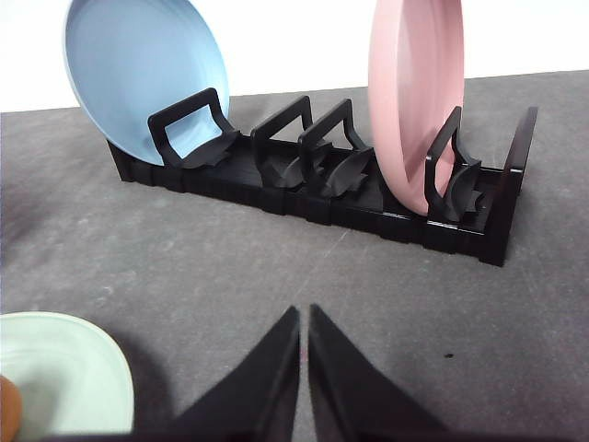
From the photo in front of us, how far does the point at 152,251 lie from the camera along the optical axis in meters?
0.36

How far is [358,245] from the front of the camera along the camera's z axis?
0.34 metres

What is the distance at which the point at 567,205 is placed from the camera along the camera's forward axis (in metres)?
0.36

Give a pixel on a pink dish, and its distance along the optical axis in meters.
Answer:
[416, 101], 0.365 meters

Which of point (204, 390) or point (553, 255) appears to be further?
point (553, 255)

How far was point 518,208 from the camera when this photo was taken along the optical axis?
36.5cm

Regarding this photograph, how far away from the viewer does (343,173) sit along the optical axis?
403 millimetres

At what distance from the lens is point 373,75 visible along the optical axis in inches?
9.79

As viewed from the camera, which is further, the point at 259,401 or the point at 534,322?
the point at 534,322

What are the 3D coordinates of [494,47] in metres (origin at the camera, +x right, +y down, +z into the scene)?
(0.296, -0.266, 0.644)

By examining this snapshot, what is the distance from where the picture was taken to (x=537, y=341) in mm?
249

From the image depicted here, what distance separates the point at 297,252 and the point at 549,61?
56.8cm

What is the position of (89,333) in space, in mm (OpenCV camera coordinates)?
(-129, 69, 255)

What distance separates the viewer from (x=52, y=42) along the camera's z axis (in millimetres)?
680

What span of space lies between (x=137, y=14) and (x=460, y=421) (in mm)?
470

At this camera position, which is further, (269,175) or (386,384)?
(269,175)

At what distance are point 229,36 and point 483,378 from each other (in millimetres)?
610

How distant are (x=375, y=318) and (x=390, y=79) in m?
0.15
